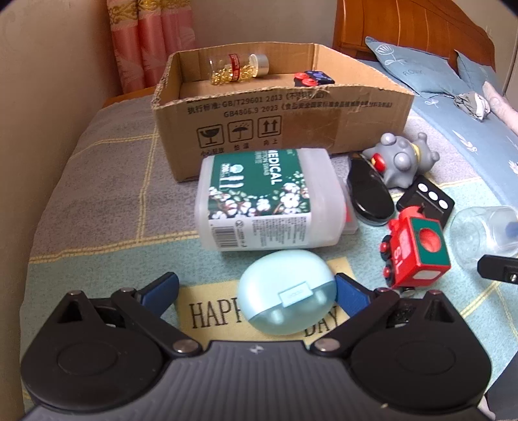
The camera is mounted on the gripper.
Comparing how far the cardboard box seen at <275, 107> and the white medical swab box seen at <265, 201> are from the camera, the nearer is the white medical swab box.
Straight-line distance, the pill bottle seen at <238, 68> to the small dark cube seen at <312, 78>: 4.6 inches.
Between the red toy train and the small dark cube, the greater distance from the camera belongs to the small dark cube.
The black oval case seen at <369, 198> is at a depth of 7.3 inches.
